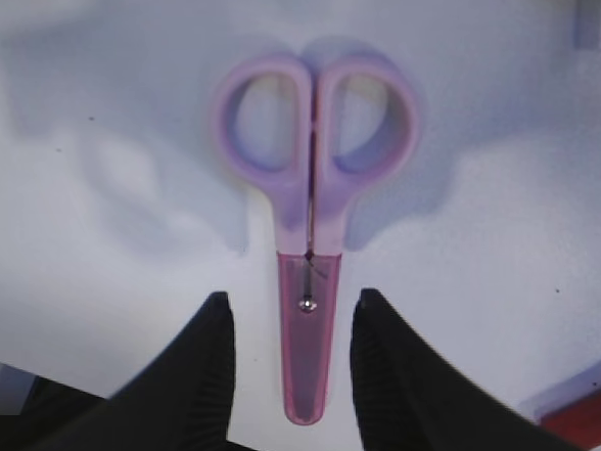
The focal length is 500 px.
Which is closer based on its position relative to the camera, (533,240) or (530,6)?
(530,6)

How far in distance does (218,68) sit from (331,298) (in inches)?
2.93

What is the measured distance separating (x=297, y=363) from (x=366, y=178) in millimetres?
67

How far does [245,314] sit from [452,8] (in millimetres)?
107

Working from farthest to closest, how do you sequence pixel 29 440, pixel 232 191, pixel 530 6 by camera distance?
1. pixel 29 440
2. pixel 232 191
3. pixel 530 6

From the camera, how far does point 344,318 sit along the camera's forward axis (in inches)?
6.43

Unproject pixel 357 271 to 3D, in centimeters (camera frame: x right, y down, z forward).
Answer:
(1.7, 1.4, 15.5)

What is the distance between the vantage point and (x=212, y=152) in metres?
0.14

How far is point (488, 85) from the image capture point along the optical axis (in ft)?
0.41

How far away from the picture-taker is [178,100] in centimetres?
13.1

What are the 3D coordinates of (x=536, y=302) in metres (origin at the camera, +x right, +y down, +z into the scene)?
(0.072, 0.023, 0.158)

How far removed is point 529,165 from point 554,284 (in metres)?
0.04

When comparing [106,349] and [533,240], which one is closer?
[533,240]

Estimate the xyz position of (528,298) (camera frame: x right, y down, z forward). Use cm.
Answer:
(7.0, 2.2, 15.7)

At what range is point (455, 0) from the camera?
0.384 ft

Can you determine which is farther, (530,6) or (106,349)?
(106,349)

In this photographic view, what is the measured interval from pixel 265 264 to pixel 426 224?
50 millimetres

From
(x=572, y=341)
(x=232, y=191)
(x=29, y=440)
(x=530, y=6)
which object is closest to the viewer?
(x=530, y=6)

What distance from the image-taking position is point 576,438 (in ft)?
0.56

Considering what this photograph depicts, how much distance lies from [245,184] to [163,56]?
0.04 metres

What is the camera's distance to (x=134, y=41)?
124mm

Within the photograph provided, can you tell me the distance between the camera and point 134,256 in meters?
0.15

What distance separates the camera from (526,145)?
0.13m
